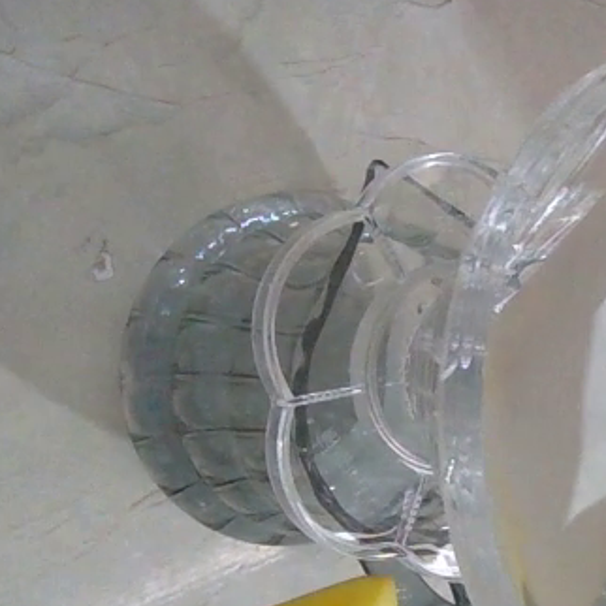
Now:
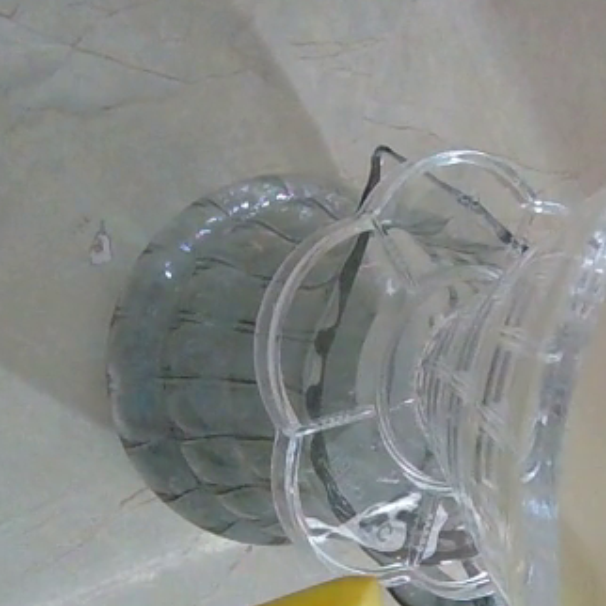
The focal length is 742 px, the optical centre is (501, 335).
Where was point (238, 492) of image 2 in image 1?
[234, 484]
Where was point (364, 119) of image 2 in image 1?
[355, 132]
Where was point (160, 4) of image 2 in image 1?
[152, 33]
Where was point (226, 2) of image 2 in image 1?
[215, 27]
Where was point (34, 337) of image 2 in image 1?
[44, 352]
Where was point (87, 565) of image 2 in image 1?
[101, 566]
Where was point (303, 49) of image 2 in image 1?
[292, 68]
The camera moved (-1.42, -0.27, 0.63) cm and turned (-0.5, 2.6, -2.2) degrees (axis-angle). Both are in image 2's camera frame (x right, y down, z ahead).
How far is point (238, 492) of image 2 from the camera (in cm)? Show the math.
In image 1: (234, 484)
Lens distortion: small
Corrected for the turn = (234, 484) rotated by (0.5, -2.6, 2.2) degrees = (190, 469)
Shift in x = 190 − 238 = -48 px
Pixels from centre = 190 − 501 = -311 px
Depth = (focal length × move right − pixels from centre × move ahead) / shift = (742 × (-1.42) − (-311) × 0.63) / (-48) = (-1053.64 − (-195.93)) / (-48) = -857.71 / (-48) = 17.9 cm
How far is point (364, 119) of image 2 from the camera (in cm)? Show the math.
In image 1: (355, 132)
Lens distortion: small
Corrected for the turn = (355, 132) rotated by (0.5, -2.6, 2.2) degrees = (327, 117)
Shift in x = 327 − 364 = -37 px
Pixels from centre = 327 − 501 = -174 px
Depth = (focal length × move right − pixels from centre × move ahead) / shift = (742 × (-1.42) − (-174) × 0.63) / (-37) = (-1053.64 − (-109.62)) / (-37) = -944.02 / (-37) = 25.5 cm
